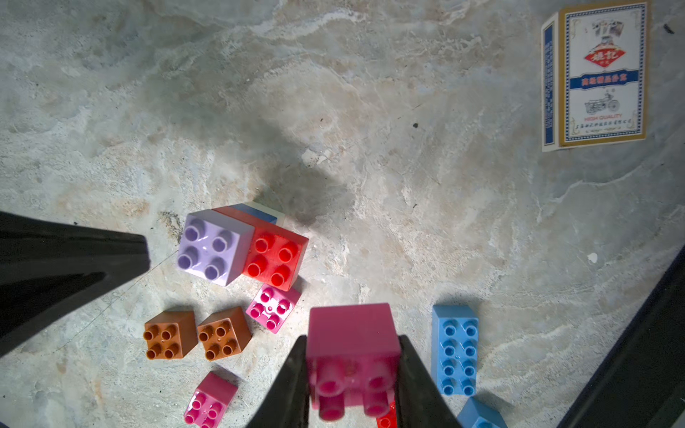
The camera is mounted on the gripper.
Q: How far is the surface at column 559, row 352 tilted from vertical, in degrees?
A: 90°.
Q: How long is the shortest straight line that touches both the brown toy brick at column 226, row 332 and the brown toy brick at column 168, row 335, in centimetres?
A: 1.7cm.
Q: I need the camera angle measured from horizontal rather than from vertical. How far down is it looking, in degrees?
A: 80°.
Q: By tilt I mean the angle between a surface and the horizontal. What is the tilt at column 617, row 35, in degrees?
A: 5°.
